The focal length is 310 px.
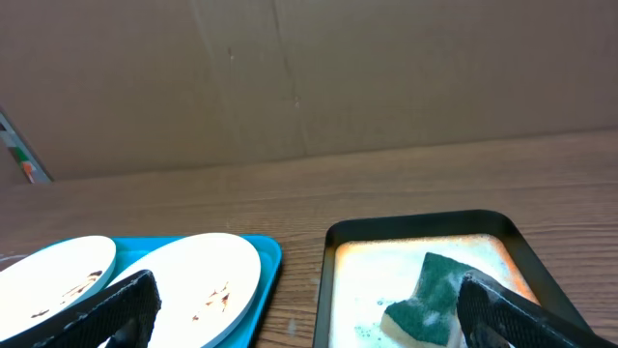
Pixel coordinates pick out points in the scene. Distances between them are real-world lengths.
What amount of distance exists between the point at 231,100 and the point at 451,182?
43.4 centimetres

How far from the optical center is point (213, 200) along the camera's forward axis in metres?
0.57

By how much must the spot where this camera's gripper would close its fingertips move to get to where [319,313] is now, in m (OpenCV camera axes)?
(0.012, 0.090, 0.183)

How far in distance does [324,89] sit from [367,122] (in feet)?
0.34

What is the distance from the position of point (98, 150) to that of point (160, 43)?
358 mm

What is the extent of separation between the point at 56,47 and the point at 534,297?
2.983 ft

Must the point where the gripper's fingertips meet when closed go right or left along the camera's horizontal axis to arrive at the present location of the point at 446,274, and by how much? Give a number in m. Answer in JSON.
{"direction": "right", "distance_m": 0.123}

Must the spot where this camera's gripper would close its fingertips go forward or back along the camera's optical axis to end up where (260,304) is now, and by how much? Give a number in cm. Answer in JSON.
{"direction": "forward", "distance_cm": 21.0}

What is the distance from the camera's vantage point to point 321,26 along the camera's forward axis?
533 mm

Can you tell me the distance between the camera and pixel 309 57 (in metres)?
0.56

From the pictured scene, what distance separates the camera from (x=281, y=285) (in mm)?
349

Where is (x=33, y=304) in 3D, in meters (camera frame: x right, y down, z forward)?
(-0.343, 0.165, 0.390)

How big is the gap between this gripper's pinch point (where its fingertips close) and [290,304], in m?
0.25

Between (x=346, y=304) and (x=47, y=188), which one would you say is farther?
(x=47, y=188)

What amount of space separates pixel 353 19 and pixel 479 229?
381mm

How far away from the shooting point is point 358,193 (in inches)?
19.43

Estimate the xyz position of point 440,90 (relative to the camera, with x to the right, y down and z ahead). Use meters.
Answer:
(0.236, -0.144, 0.546)

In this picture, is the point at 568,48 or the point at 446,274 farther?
the point at 568,48

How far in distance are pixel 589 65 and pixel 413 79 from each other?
0.26 m

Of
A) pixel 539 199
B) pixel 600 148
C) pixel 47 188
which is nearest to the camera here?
pixel 539 199

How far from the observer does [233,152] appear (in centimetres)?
68.9

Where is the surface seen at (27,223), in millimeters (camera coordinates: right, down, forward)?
(-570, 104, 635)

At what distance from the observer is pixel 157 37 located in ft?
1.96

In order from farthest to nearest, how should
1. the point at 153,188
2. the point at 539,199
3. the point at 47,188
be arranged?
the point at 47,188
the point at 153,188
the point at 539,199

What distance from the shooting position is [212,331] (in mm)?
300

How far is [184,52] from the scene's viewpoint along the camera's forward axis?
60.2 cm

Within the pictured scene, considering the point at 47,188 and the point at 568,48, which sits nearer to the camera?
the point at 568,48
